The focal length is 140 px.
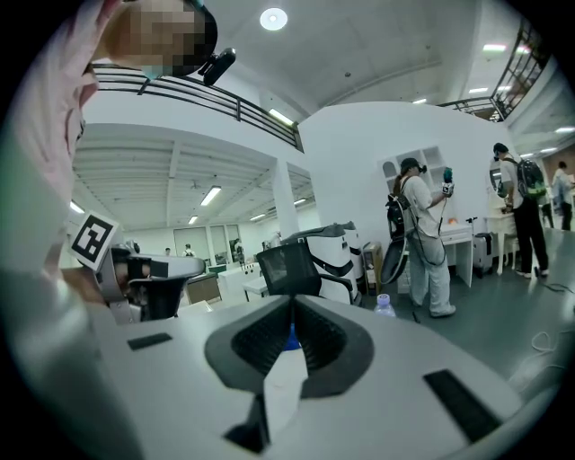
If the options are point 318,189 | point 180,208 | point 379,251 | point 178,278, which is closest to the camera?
point 178,278

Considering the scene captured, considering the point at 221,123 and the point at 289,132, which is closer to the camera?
the point at 221,123

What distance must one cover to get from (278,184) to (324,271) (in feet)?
5.009

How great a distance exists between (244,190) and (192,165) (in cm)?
160.7

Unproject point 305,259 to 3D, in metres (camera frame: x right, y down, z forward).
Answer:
(0.110, 0.282, 1.203)

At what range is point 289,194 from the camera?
2125 millimetres

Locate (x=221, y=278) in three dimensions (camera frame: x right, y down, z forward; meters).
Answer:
(-2.122, 1.467, 3.555)

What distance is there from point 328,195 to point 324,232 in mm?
1483

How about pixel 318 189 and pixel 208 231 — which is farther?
pixel 208 231

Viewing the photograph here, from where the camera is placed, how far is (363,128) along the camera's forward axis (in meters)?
1.910

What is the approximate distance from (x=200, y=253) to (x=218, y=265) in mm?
941

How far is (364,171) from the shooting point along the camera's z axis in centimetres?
202.1

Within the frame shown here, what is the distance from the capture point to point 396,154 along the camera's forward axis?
1645mm

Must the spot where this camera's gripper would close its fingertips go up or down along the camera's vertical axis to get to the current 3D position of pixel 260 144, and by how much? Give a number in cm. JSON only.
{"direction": "up", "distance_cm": 134.9}

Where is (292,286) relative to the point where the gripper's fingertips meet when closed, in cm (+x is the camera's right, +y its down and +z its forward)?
(-0.4, 41.1, 92.3)

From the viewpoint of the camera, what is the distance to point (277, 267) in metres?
1.066

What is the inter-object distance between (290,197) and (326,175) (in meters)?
0.942

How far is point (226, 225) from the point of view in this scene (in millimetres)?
5098

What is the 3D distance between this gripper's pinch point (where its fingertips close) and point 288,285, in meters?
0.994

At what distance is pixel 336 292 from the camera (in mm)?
1141

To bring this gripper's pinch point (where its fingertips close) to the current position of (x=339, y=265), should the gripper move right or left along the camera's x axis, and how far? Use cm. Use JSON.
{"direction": "right", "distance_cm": 42.8}

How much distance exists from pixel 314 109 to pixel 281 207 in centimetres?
481.6

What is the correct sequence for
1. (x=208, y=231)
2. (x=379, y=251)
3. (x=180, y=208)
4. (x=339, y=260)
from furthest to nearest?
(x=208, y=231)
(x=180, y=208)
(x=379, y=251)
(x=339, y=260)

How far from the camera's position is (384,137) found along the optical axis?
5.613ft

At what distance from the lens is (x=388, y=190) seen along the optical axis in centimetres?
169.0

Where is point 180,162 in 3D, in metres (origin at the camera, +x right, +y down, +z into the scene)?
(-1.876, -1.090, 1.708)

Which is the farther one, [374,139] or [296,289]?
[374,139]
